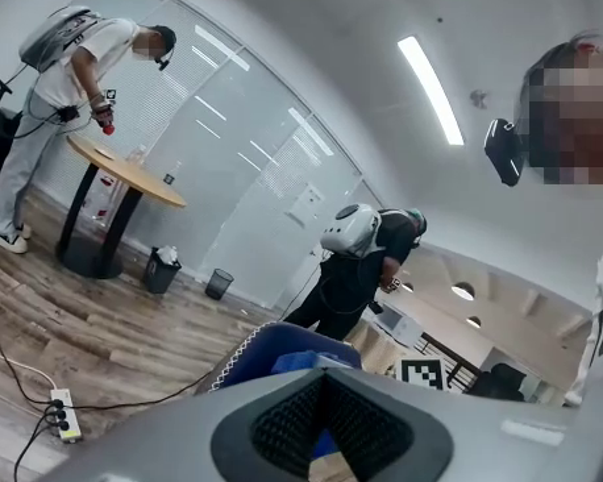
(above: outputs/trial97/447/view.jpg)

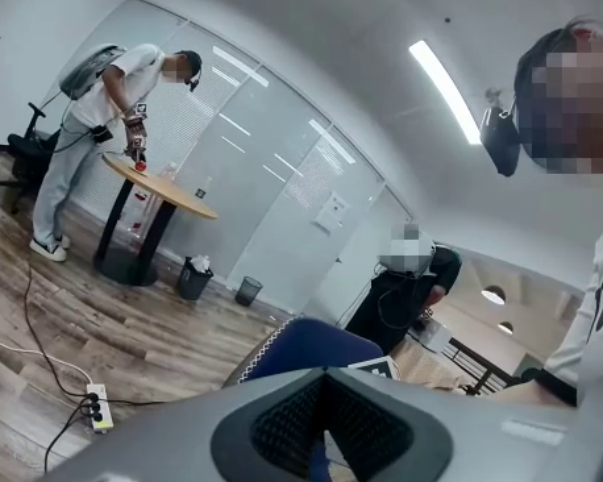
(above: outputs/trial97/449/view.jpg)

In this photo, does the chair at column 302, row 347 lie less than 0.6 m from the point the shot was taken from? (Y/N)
Y.
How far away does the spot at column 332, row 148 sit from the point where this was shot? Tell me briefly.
2.41 m from the camera.
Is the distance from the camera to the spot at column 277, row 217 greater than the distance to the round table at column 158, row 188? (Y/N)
Y.
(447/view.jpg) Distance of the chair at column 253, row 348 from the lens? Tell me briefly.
0.26 m, roughly.
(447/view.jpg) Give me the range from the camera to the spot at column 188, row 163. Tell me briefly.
Around 1.86 m.
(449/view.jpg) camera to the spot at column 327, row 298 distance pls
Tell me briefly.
Maybe 2.92 m.
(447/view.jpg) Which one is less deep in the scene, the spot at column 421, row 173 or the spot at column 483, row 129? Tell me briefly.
The spot at column 483, row 129 is closest.
